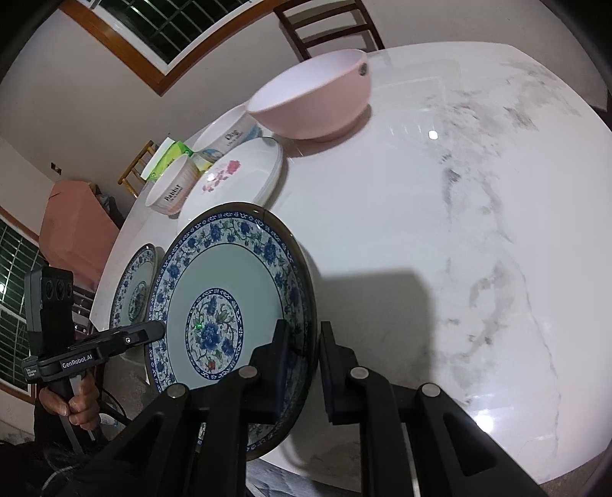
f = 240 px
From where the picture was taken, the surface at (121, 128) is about 111cm away.
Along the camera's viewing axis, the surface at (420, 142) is 18cm out.
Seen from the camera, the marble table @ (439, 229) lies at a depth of 14cm.
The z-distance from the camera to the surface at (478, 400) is 9cm.
